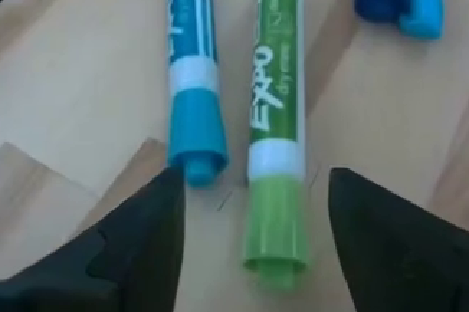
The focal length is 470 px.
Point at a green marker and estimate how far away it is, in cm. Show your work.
Pixel: (275, 115)
Edges: (249, 120), (304, 120)
Apparent span = 304 - 249 = 55 px
Actual span: about 1.6 cm
Distance = focal length * actual span / apparent span = 470 * 1.6 / 55 = 13.7 cm
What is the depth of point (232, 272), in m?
0.130
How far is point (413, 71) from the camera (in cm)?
16.3
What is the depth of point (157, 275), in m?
0.076
